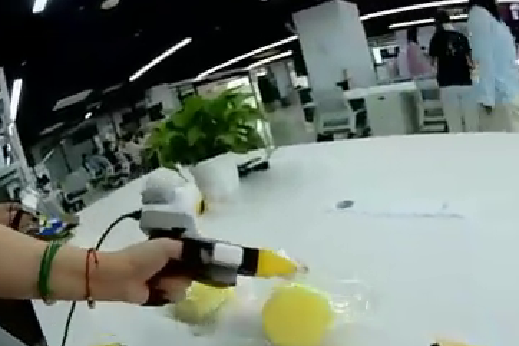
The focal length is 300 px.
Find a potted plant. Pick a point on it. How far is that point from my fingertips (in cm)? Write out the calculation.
Where the fingertips would meet: pixel (303, 340), depth ~ 12.8 cm
Potted plant: pixel (201, 138), depth ~ 80.3 cm
Forward = object depth - fingertip depth = 80.3 - 12.8 = 67.5 cm
Right of the fingertips ~ -22.6 cm
Down from the fingertips ~ -27.1 cm
Total distance = sqrt(forward**2 + right**2 + down**2) = sqrt(67.5**2 + (-22.6)**2 + (-27.1)**2) = 76.2 cm
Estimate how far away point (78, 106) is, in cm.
445.5
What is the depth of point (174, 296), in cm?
32.6
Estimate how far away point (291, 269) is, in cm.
34.6
